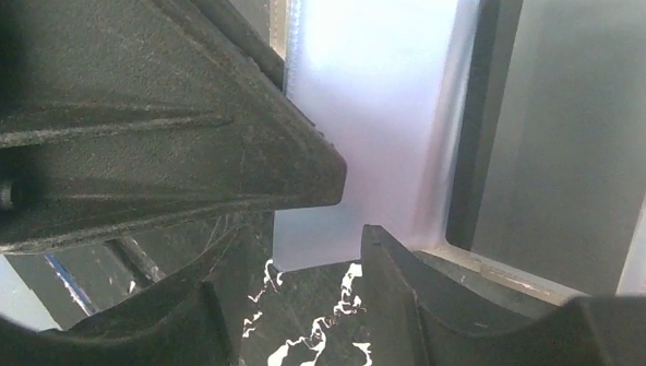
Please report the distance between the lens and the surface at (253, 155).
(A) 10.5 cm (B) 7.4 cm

A

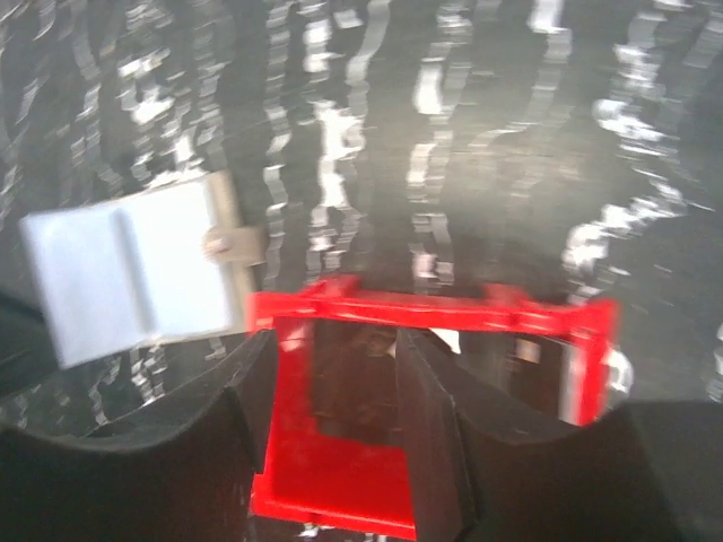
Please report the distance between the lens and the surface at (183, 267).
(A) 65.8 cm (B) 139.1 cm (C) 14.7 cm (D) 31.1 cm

D

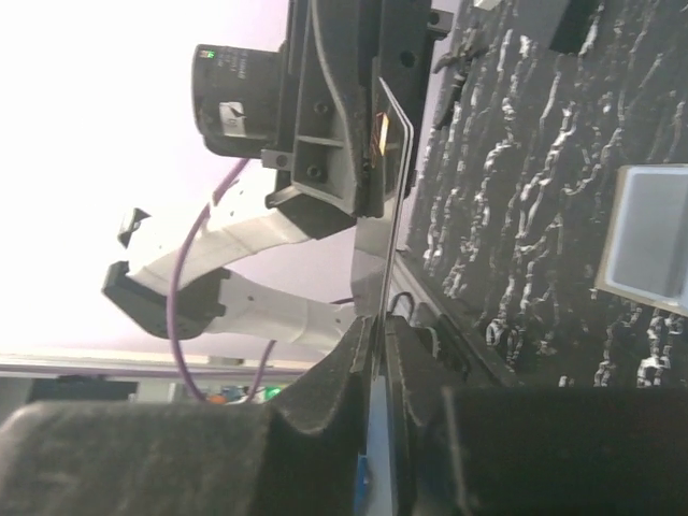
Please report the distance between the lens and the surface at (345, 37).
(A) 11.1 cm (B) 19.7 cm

B

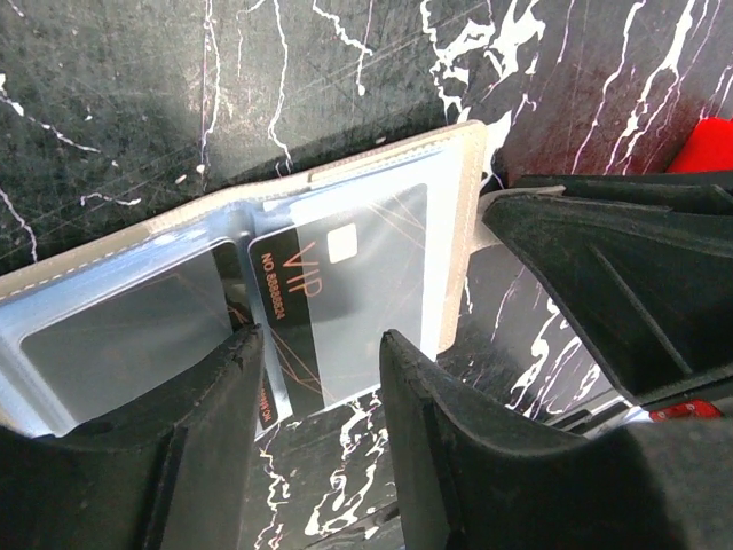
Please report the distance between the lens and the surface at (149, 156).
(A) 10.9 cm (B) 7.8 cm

A

